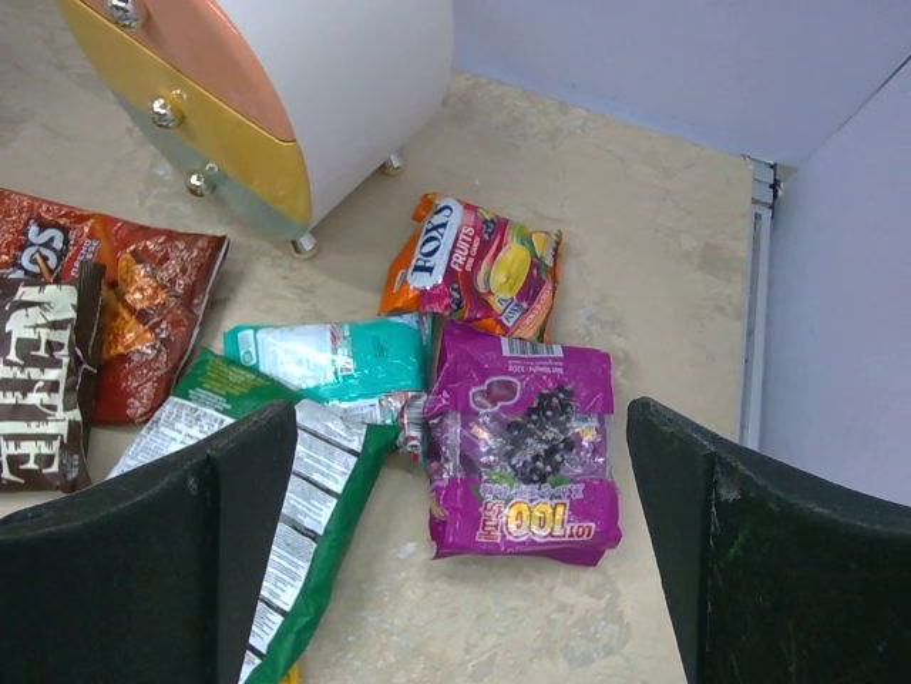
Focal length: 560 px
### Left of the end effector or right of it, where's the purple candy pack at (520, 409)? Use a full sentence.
With the gripper as reference, the purple candy pack at (520, 409) sits to the right.

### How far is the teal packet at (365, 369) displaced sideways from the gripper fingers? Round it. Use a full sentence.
The arm's lateral step to align the jaws with the teal packet at (365, 369) is 8 cm left.

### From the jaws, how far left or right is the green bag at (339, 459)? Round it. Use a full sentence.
The side offset from the fingertips to the green bag at (339, 459) works out to 8 cm left.

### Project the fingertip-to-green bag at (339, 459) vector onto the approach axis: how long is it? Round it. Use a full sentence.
Looking down the gripper's axis, the fingertips are behind the green bag at (339, 459) by 10 cm.

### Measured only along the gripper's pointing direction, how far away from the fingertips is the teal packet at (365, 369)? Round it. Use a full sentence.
The approach depth from the fingertips to the teal packet at (365, 369) is about 18 cm.

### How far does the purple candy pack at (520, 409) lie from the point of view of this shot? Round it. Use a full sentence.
Relative to the camera, the purple candy pack at (520, 409) sits at a depth of 42 cm.

